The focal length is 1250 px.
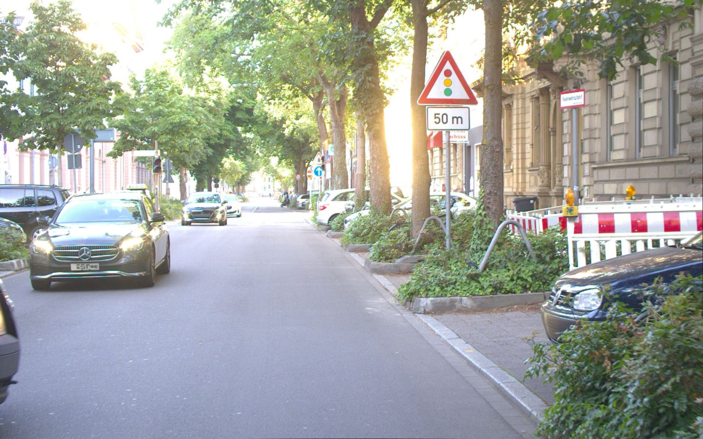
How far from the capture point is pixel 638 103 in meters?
29.1

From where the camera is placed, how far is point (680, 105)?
26.5 meters

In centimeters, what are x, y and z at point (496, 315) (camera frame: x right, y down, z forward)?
(174, 118, 1479)

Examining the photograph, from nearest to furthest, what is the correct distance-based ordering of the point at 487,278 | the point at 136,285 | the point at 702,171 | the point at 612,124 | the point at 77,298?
1. the point at 487,278
2. the point at 77,298
3. the point at 136,285
4. the point at 702,171
5. the point at 612,124

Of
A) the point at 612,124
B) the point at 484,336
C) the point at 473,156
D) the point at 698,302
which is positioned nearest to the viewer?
the point at 698,302

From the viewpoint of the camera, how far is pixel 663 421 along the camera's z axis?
600 cm

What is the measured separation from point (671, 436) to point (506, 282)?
9263mm

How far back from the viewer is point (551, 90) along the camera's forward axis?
37.5 m

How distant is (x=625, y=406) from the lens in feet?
21.7

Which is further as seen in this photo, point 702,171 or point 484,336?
point 702,171

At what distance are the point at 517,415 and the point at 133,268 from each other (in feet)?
36.0

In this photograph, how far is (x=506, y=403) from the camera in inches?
355

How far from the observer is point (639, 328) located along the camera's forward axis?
723 centimetres

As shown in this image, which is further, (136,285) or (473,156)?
(473,156)

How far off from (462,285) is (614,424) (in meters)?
8.68

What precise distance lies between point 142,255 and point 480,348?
26.6ft

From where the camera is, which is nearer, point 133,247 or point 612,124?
point 133,247

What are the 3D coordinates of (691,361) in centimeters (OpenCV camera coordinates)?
(164, 70, 599)

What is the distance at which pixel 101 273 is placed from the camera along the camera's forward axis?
18.7m

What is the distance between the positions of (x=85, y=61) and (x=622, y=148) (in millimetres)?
16283

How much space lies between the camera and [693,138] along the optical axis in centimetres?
2519

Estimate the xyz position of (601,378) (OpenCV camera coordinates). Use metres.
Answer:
(1.40, 0.90, 6.99)

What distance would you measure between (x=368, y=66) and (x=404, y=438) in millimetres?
23751
